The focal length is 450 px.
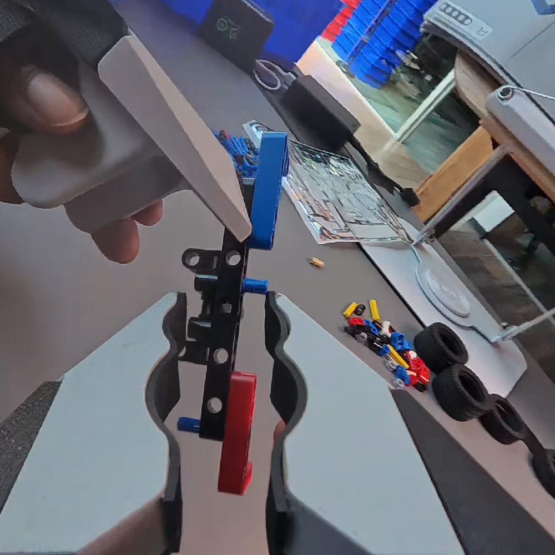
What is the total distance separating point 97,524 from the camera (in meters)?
0.060

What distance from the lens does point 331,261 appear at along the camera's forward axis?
41.3cm

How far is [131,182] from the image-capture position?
0.169 meters

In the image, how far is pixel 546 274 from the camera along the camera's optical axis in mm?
3962

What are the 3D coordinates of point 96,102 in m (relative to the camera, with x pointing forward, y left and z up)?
(0.142, 0.057, 0.053)

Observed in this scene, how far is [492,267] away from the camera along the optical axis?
11.526 feet

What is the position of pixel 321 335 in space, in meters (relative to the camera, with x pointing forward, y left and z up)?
(0.112, -0.010, -0.015)

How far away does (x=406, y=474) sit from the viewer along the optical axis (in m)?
0.074

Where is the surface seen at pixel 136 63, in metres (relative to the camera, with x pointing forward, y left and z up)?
(0.132, 0.041, 0.059)

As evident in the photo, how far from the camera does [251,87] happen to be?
0.584m

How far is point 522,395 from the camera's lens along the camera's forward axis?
47.1 centimetres

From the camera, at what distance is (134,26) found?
48.3cm
